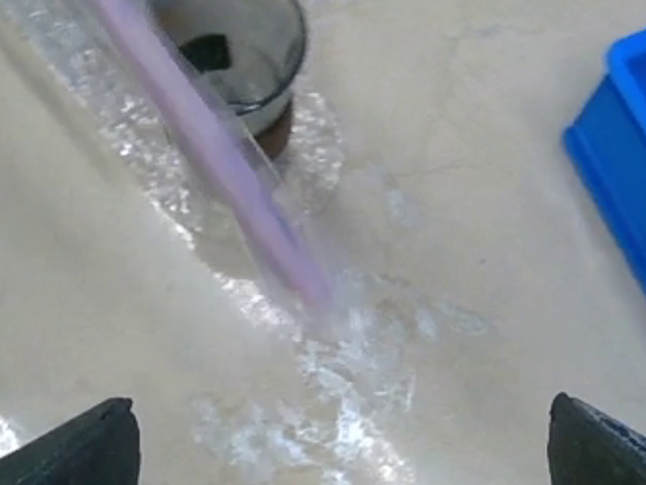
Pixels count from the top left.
- From where this photo was taken, how far away is the point at (x=334, y=336)? [centimeters] Format: JSON
- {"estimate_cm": 41.9}
- At what distance from the camera does the point at (x=489, y=229) appear? [centimeters] Format: JSON
- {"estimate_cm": 44.5}
- I want to know how far the point at (x=379, y=138) is from the camera. [centimeters] Format: JSON
- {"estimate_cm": 46.3}
- Find the depth of the point at (x=270, y=148). [centimeters] Format: JSON
- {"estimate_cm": 39.6}
- How far back is the point at (x=458, y=53) relative to the point at (x=544, y=338), as seen by the camera? [centimeters] Format: JSON
- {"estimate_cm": 6.4}
- What's the length of the vector from the point at (x=270, y=148) to the point at (x=458, y=53)? [centimeters] Format: JSON
- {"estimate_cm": 15.9}
